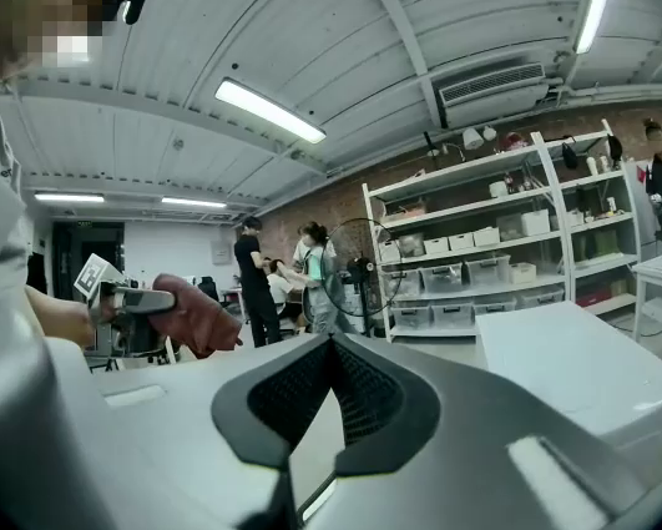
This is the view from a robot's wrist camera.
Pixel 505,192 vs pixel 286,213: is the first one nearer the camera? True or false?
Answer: true
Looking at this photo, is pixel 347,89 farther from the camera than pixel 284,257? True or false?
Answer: false
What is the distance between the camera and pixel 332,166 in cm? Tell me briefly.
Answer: About 322 cm from the camera.
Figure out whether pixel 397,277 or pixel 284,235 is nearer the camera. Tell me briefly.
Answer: Pixel 397,277, by the look of it.
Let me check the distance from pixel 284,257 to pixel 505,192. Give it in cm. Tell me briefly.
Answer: Close to 393 cm.
